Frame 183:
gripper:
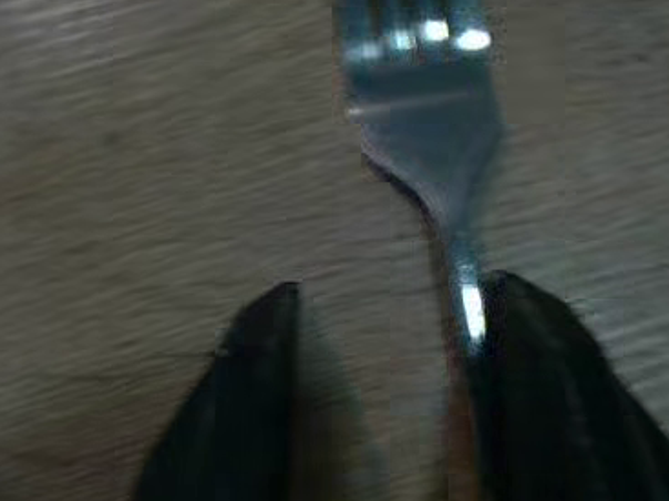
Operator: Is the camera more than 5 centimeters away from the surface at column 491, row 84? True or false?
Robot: True
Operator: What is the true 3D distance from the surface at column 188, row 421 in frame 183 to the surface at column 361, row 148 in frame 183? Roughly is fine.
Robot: 5 centimeters
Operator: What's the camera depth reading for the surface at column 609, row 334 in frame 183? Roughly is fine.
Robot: 11 centimeters
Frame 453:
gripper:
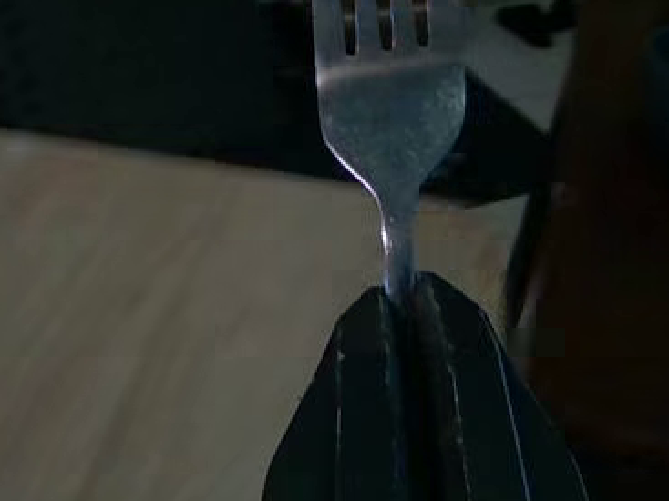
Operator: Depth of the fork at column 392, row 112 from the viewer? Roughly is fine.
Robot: 12 centimeters
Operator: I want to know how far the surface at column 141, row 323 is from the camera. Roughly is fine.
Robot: 30 centimeters
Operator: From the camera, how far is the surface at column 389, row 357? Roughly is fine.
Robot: 9 centimeters
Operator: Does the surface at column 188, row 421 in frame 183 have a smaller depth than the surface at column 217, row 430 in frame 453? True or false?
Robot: True
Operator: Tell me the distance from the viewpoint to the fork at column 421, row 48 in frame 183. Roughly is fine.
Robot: 11 centimeters
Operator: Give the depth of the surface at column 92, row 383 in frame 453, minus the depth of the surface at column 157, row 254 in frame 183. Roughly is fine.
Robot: 16 centimeters
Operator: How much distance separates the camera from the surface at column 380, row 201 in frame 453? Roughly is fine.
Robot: 11 centimeters
